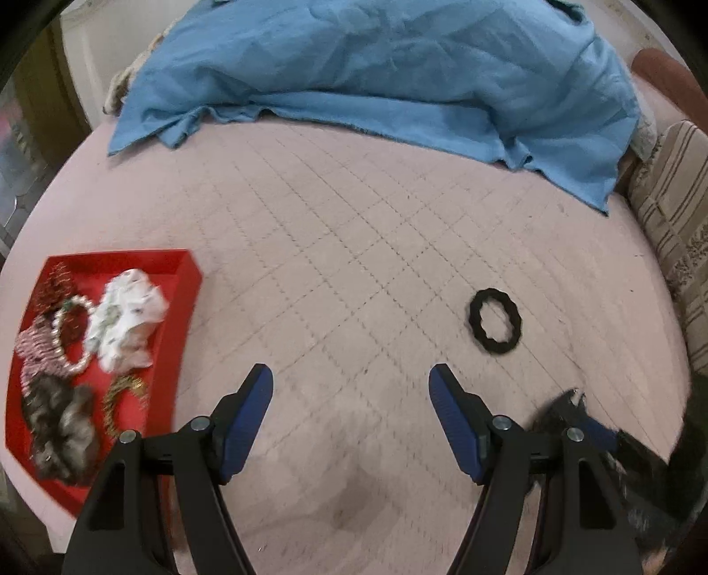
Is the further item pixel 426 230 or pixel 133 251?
pixel 426 230

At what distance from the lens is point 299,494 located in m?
0.139

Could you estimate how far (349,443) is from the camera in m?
0.160

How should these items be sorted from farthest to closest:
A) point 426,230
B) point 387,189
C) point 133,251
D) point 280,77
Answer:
point 280,77, point 387,189, point 426,230, point 133,251

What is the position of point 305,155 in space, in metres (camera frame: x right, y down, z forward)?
(-0.057, -0.172, 0.298)

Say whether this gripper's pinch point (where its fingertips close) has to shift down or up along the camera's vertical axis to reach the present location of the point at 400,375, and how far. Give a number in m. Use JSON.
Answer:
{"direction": "down", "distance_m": 0.021}

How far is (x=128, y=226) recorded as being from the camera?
0.233 metres

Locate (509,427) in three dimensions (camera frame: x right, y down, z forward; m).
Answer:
(0.050, 0.042, 0.068)

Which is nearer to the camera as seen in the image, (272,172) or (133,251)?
(133,251)

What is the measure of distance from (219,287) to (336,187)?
156 mm

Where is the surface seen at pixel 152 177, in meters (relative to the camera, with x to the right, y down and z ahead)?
(-0.277, -0.166, 0.276)

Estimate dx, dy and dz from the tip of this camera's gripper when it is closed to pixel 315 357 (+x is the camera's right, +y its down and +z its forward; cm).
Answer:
(-2.5, 0.8, 5.7)

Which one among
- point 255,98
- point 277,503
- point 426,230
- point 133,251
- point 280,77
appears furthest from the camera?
point 255,98

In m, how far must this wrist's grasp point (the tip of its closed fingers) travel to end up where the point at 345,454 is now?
0.073

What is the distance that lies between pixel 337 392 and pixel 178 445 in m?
0.126

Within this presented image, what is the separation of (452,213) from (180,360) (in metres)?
0.289

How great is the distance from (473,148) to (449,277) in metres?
0.250

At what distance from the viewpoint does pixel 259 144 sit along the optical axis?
1.018 feet

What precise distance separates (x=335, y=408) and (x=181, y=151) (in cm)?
40.2

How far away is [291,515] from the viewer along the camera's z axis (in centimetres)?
13.0

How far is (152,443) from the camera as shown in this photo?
0.200 feet

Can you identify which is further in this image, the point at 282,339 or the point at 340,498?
the point at 282,339

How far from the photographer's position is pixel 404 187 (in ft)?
0.914

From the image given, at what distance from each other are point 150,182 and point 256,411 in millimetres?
357

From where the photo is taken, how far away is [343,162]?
29.4cm

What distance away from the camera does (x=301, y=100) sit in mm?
337

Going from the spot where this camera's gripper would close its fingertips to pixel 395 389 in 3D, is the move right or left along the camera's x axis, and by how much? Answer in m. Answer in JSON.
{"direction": "right", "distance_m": 0.031}
